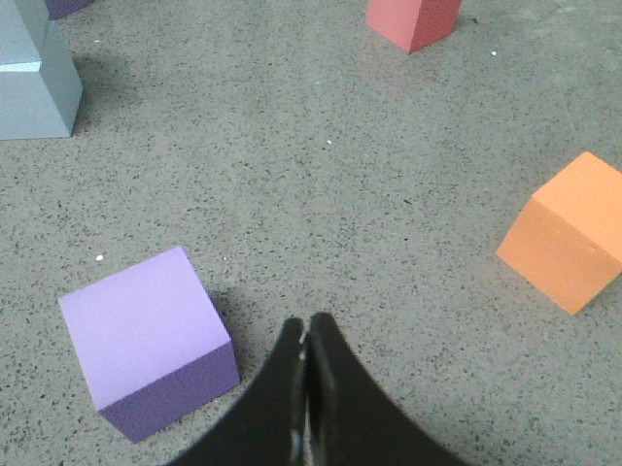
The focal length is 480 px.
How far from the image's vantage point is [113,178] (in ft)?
1.142

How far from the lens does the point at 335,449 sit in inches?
2.59

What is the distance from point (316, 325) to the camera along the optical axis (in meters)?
0.104

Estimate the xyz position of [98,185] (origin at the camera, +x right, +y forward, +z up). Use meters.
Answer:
(-0.149, 0.343, 0.026)

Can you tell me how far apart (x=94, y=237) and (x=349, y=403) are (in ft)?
0.928

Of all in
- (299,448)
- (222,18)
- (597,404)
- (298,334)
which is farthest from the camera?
(222,18)

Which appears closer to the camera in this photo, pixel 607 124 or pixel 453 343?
pixel 453 343

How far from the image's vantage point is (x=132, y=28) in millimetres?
457

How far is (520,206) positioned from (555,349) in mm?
109

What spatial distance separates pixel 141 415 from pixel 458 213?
24.0 centimetres

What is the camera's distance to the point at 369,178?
0.360 meters

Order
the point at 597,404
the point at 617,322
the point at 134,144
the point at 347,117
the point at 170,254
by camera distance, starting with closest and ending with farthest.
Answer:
1. the point at 170,254
2. the point at 597,404
3. the point at 617,322
4. the point at 134,144
5. the point at 347,117

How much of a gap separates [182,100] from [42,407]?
0.249 metres

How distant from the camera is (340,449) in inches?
2.60

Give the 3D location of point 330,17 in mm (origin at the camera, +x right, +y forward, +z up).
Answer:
(23, 484, 205)

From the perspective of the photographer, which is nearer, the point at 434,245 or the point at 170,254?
the point at 170,254

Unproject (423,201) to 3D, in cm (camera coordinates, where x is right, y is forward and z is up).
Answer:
(8.4, 34.9, 1.5)

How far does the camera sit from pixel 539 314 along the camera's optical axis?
0.299 metres

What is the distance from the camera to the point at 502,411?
0.263 metres

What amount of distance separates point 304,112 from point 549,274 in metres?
0.221

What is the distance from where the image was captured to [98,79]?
0.411 m

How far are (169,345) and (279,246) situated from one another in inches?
4.67

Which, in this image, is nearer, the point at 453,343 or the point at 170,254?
the point at 170,254
